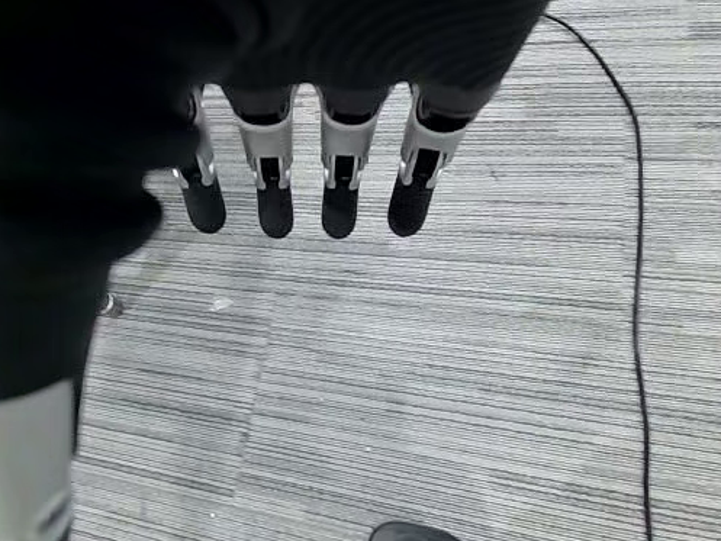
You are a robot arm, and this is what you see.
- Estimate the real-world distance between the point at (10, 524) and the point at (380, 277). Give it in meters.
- roughly 0.577 meters
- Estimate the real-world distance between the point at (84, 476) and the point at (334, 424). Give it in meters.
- roughly 0.353 meters
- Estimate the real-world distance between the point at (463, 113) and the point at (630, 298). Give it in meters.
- roughly 0.549 meters
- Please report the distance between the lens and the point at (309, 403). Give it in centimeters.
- Roughly 57.1 centimeters from the viewpoint.
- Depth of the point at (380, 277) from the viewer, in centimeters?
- Looks like 62.8 centimeters.
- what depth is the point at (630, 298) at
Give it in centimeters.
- The point at (630, 298) sits about 58.4 centimeters away.
